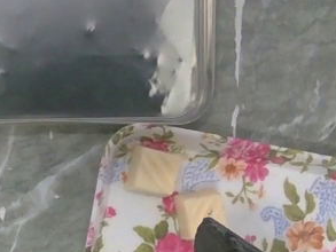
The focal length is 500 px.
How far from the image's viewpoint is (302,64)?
0.326 meters

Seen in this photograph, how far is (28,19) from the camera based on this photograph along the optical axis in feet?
0.901

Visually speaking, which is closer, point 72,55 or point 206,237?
point 206,237

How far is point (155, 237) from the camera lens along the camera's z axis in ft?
0.950

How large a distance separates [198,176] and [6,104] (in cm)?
12.0

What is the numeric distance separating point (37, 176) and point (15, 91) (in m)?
0.050

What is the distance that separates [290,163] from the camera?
313mm

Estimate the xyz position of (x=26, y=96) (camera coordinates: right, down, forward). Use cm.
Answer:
(-7.9, -1.7, 27.2)

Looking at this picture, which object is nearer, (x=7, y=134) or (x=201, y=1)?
(x=7, y=134)

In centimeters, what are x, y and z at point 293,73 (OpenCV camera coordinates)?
(7.6, -3.2, 32.4)

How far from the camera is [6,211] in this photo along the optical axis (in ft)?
0.881

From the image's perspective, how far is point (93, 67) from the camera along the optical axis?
0.284 meters

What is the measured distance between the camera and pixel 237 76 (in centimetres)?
31.4

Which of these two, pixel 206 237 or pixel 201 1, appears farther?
pixel 201 1

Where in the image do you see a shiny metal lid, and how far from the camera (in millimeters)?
(46, 2), 278 millimeters

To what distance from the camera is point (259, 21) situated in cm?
31.9

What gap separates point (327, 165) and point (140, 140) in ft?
0.379

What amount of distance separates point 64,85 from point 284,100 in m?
0.137
